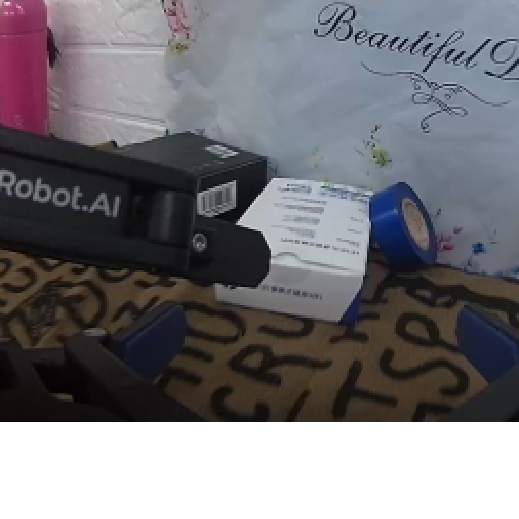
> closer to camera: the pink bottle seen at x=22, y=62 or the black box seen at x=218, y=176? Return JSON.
{"result": "black box"}
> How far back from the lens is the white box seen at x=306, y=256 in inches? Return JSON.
{"result_in": 8.4}
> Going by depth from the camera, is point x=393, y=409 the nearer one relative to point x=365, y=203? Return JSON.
{"result": true}
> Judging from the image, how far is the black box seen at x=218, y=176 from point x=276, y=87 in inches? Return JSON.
{"result_in": 3.1}
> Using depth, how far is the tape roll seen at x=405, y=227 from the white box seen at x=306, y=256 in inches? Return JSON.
{"result_in": 2.8}
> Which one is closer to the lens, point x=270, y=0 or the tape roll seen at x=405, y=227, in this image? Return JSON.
{"result": "tape roll seen at x=405, y=227"}
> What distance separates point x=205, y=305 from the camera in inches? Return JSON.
{"result_in": 9.1}
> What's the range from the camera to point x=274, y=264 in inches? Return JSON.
{"result_in": 8.3}
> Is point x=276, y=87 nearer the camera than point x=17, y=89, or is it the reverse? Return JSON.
{"result": "point x=276, y=87"}
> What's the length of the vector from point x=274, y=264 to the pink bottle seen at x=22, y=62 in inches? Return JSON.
{"result_in": 15.7}
